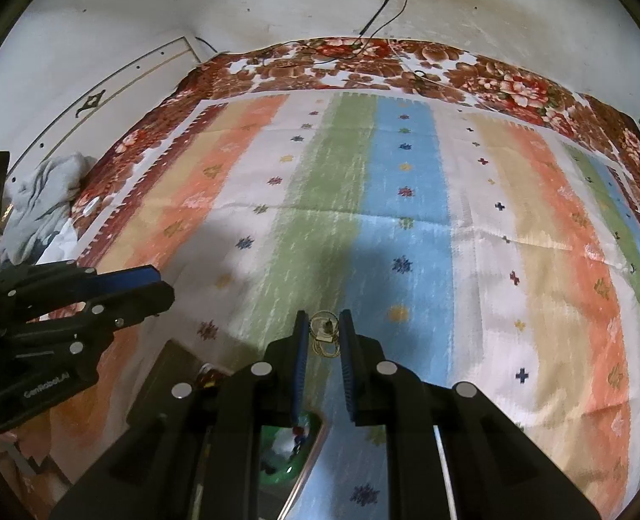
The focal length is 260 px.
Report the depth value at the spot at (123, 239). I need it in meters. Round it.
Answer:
0.35
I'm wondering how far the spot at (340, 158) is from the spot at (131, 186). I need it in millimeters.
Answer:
453
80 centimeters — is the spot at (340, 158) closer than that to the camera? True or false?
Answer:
True
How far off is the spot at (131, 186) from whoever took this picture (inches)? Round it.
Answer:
18
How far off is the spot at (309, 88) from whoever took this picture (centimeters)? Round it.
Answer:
58
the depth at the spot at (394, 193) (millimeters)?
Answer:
334
